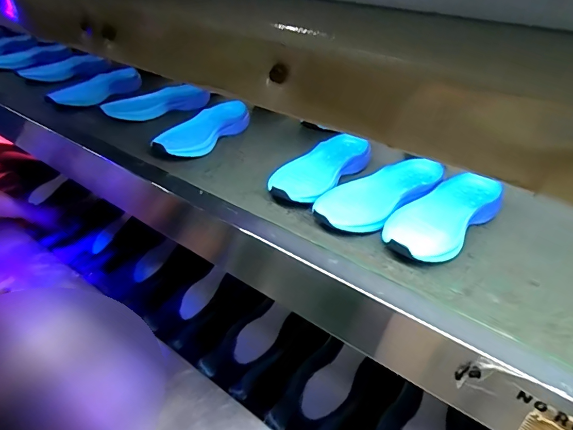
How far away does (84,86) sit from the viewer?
1.012m

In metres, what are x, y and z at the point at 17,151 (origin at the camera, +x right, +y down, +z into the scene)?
(-0.518, -0.122, 0.760)

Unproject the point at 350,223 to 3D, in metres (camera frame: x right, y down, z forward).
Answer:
(0.087, 0.011, 0.559)

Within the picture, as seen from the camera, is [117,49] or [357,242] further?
[357,242]

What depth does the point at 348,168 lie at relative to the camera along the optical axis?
0.700m

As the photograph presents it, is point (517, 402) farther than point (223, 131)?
No

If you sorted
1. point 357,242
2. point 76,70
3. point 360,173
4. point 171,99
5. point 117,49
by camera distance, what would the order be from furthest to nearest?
1. point 76,70
2. point 171,99
3. point 360,173
4. point 357,242
5. point 117,49

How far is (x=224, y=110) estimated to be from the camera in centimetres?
82.9

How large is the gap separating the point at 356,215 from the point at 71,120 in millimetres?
736

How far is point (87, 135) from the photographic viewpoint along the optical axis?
0.911m

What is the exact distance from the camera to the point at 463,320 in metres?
0.452

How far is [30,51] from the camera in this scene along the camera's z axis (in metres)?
1.231

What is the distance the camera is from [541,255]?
570 mm

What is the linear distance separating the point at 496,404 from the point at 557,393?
0.057 m

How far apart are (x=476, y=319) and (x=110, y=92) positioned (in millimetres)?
924

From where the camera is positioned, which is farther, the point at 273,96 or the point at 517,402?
the point at 517,402

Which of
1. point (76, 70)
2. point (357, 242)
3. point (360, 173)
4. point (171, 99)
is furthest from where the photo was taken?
point (76, 70)

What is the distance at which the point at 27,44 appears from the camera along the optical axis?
126.5 cm

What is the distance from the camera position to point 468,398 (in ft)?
1.403

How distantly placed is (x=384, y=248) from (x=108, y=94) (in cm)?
79.0

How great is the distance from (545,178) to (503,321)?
0.942ft

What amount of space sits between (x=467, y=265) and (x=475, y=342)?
0.377ft

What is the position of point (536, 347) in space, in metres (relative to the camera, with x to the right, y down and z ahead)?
(0.254, 0.134, 0.423)
